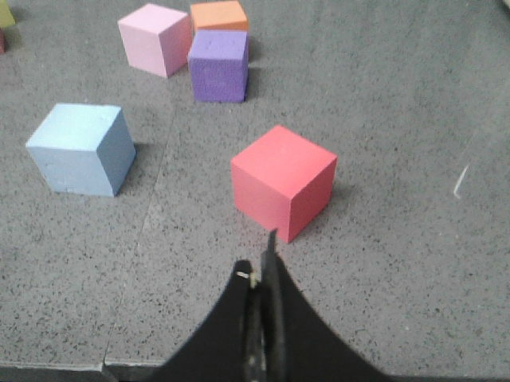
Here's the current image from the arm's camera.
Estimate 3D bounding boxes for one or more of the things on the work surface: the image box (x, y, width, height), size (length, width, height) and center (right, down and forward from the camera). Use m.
1. pink cube: [231, 126, 106, 117]; [0.063, 0.060, 0.060]; [0.024, -0.003, 0.328] m

